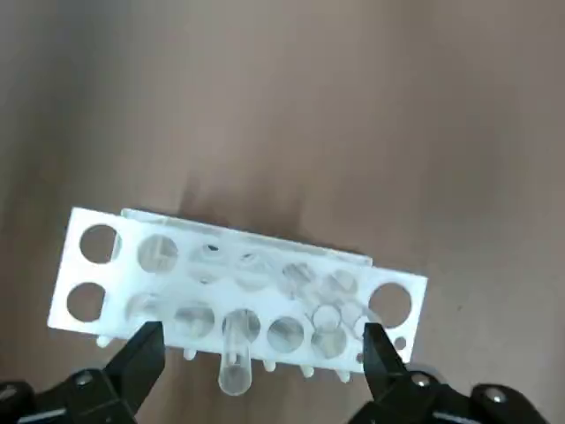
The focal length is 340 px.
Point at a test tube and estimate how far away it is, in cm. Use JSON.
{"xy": [234, 379], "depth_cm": 16.6}
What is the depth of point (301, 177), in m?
0.310
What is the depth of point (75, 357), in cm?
28.2
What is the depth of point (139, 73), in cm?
28.5
